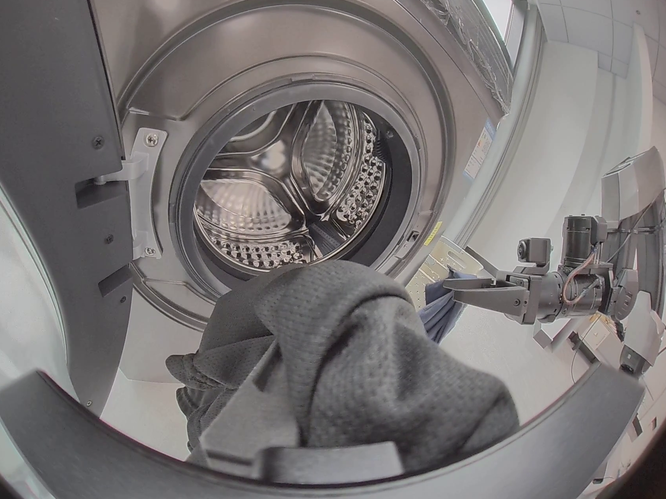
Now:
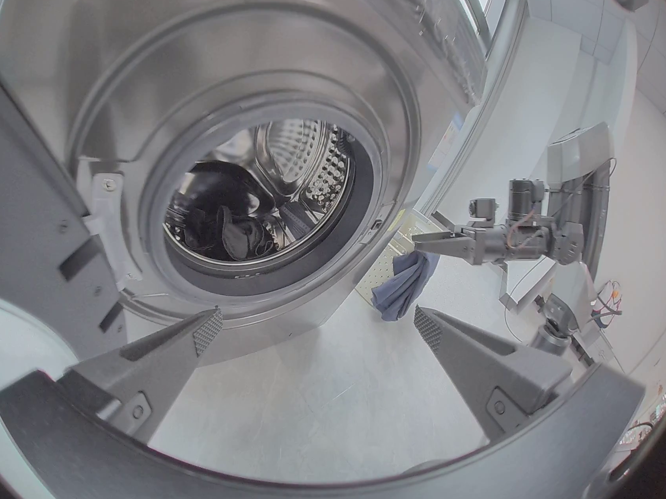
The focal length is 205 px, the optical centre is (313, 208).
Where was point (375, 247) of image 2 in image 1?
[410, 264]
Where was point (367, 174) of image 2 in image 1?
[404, 178]
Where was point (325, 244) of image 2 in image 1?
[357, 257]
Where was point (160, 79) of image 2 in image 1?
[222, 47]
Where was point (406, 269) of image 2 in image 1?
[439, 297]
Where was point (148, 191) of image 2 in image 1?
[190, 154]
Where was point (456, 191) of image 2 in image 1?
[487, 224]
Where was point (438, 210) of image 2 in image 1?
[469, 245]
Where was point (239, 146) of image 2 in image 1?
[274, 159]
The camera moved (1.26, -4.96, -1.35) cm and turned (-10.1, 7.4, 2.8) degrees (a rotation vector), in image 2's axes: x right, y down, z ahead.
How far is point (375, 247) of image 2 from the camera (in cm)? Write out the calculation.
Match in image 1: (410, 264)
Lens distortion: too large to triangulate
Estimated depth ≈ 43.4 cm
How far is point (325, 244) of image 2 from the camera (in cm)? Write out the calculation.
Match in image 1: (357, 257)
Lens distortion: small
With the camera's turn undone = (357, 257) rotated by (10.1, -7.4, -2.8) degrees = (330, 218)
Parallax in y = 218 - 244 = -26 px
Pixels from centre = 218 - 208 = 10 px
Depth = (focal length × move down - pixels from centre × move ahead) / parallax = (205 × (-4.96) - 10 × (-1.35)) / (-26) = (-1016.8 - (-13.5)) / (-26) = -1003.3 / (-26) = 38.6 cm
